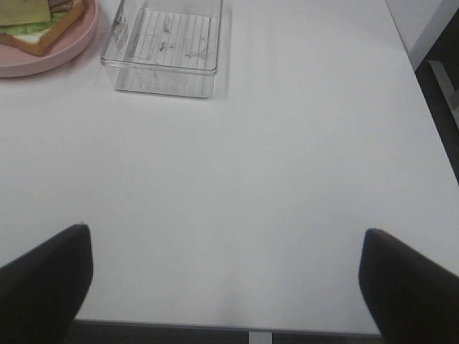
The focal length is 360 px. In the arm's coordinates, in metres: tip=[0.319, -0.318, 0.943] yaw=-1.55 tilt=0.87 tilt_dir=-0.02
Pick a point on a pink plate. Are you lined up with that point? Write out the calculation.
Pink plate: at (16, 62)
Spot straight below the gripper: (211, 315)
Error right in the image ≈ -0.241 m
Error up in the image ≈ 0.289 m
Image right, in the arm's axes = (cos(yaw), sin(yaw)) = (cos(-1.55), sin(-1.55)) = (0.021, -1.000)
Image up, in the arm's axes = (-sin(yaw), cos(yaw)) = (1.000, 0.021)
Move = error right * image right + error up * image up = -0.241 * (0.021, -1.000) + 0.289 * (1.000, 0.021) = (0.284, 0.247) m
Target = tip + move = (0.319, -0.318) + (0.284, 0.247) = (0.603, -0.071) m
Length of the move = sqrt(0.284^2 + 0.247^2) = 0.376 m
Lined up (within 0.02 m)? 0.376 >= 0.02, so no
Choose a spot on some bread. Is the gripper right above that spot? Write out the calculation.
Bread: at (36, 43)
Spot straight below the gripper: (211, 315)
Error right in the image ≈ -0.217 m
Error up in the image ≈ 0.307 m
Image right, in the arm's axes = (cos(yaw), sin(yaw)) = (cos(-1.55), sin(-1.55)) = (0.021, -1.000)
Image up, in the arm's axes = (-sin(yaw), cos(yaw)) = (1.000, 0.021)
Move = error right * image right + error up * image up = -0.217 * (0.021, -1.000) + 0.307 * (1.000, 0.021) = (0.302, 0.223) m
Target = tip + move = (0.319, -0.318) + (0.302, 0.223) = (0.621, -0.095) m
Length of the move = sqrt(0.302^2 + 0.223^2) = 0.375 m
Lined up (within 0.02 m)? 0.375 >= 0.02, so no
